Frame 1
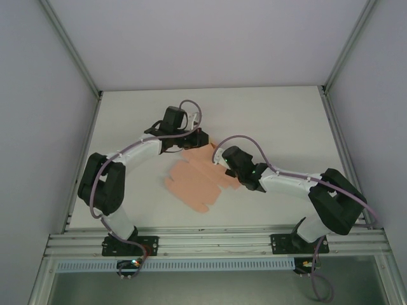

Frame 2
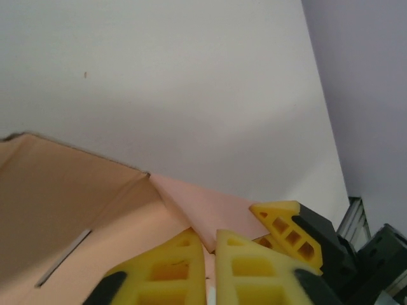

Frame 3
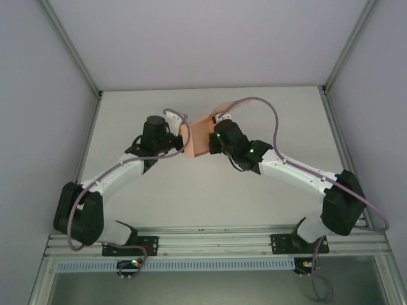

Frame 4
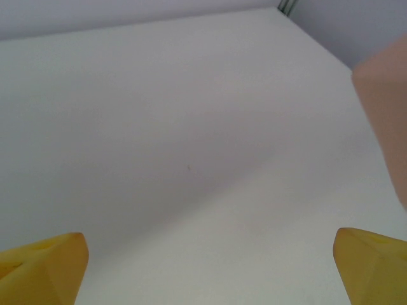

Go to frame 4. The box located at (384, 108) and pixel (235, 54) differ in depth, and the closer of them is the box located at (384, 108).
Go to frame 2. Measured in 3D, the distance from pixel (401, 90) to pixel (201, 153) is 20.4 inches.
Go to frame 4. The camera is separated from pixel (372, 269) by 2.9 inches.
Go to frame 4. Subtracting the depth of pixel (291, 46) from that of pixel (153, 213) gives -13.0 inches.
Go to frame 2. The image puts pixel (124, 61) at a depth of 9.0 inches.
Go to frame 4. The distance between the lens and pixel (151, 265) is 9.8 inches.
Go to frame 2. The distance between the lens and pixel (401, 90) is 21.1 inches.
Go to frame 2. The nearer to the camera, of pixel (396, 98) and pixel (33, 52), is pixel (33, 52).
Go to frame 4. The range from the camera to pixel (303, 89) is 20.2 inches.
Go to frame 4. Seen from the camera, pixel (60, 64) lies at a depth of 14.3 inches.
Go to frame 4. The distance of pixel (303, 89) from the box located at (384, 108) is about 18.5 inches.
